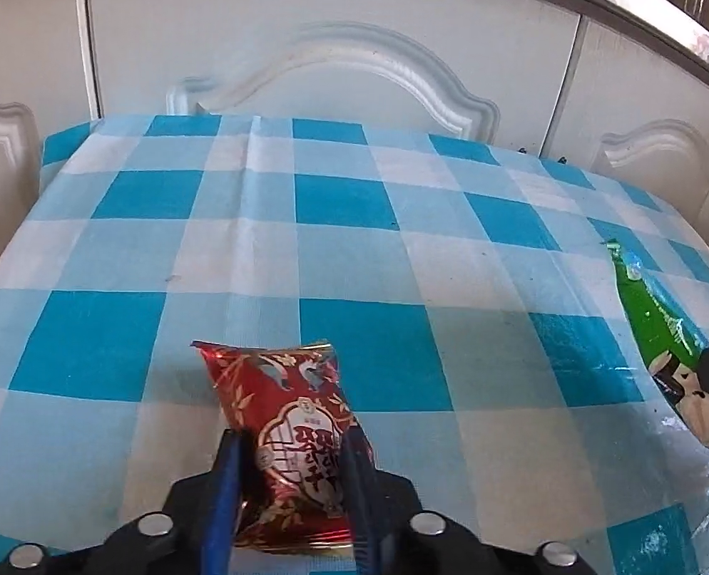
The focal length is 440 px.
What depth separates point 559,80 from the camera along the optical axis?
0.35m

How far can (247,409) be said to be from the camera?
116 mm

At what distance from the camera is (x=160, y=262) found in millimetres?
188

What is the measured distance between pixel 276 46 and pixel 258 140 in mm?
82

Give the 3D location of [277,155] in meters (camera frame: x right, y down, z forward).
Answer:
(-0.050, -0.090, 0.284)

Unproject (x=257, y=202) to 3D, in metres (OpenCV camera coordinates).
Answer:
(-0.053, -0.048, 0.236)

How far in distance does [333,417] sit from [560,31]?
0.38 m

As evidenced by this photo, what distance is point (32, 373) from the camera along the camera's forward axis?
13.1 cm

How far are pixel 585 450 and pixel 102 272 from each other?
0.741 feet

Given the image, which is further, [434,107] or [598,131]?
[598,131]

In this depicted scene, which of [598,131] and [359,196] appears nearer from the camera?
[359,196]

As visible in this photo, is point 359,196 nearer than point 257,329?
No

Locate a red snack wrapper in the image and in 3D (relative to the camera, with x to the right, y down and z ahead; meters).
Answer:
[294,436], at (-0.015, 0.040, 0.111)

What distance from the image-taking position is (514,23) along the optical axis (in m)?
0.31

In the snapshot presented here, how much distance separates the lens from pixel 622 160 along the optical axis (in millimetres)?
414

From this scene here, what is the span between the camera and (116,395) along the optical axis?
0.437 feet

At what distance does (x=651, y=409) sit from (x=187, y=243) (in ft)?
0.81

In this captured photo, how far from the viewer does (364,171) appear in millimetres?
286

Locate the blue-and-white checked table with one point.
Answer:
(299, 237)
